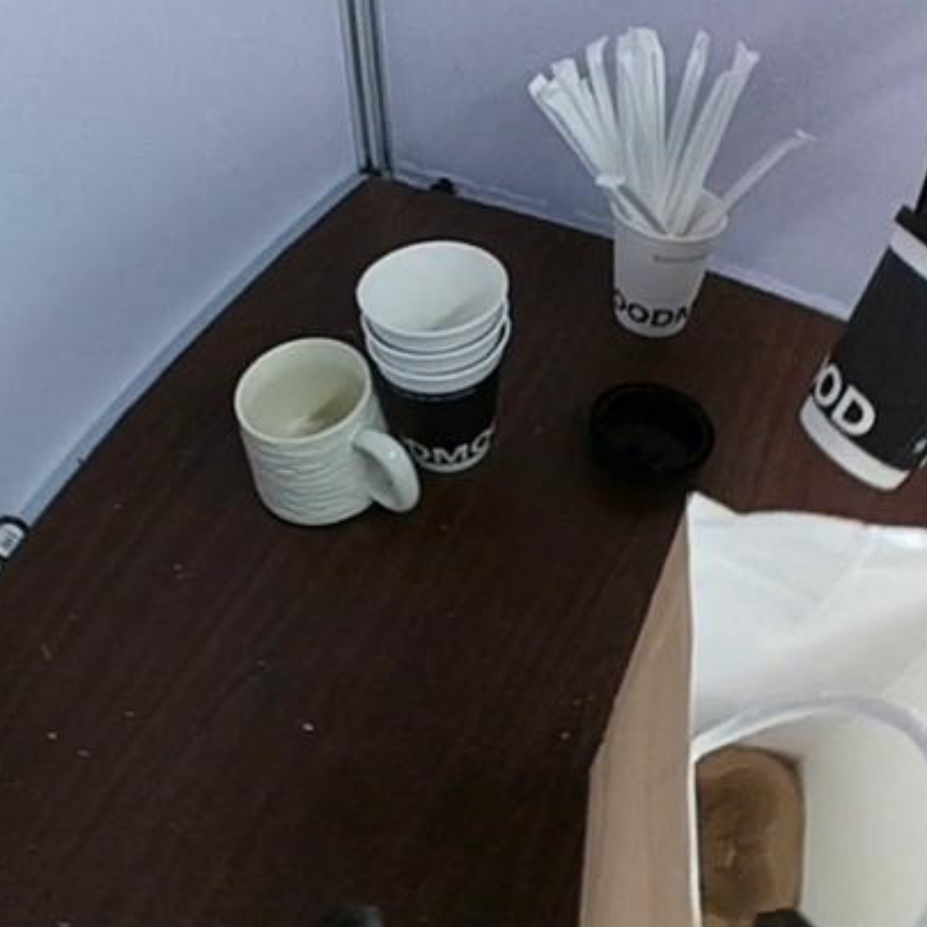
**Measured side to side, is the white ceramic mug at (324,457) larger than 4 centimeters?**
yes

**Any idea how far the black lid at (652,434) is from the white ceramic mug at (324,457)? A rough figure will do.**
24 centimeters

